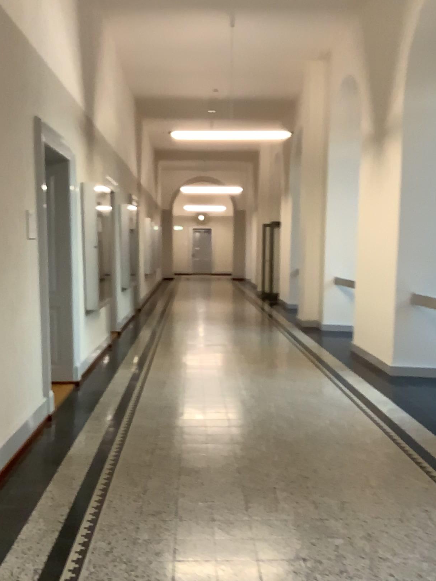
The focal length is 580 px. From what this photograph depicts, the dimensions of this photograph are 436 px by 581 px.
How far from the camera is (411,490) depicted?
11.5ft

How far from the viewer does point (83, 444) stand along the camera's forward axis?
4209 millimetres

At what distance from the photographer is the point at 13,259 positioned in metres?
3.98

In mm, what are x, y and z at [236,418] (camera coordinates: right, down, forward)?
(158, 1081, 4873)

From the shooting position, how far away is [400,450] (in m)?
4.16

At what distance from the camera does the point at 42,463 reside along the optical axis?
12.6 feet

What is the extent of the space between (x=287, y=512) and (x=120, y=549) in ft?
3.14

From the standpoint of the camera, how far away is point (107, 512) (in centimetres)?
317

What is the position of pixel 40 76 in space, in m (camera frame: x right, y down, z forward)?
(-1.46, -1.76, 4.79)

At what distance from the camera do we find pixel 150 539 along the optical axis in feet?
9.46

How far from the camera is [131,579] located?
8.32ft

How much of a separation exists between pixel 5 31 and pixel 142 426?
9.96 feet

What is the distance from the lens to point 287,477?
3682 mm

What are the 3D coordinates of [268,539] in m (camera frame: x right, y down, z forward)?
(0.26, 1.26, 2.90)
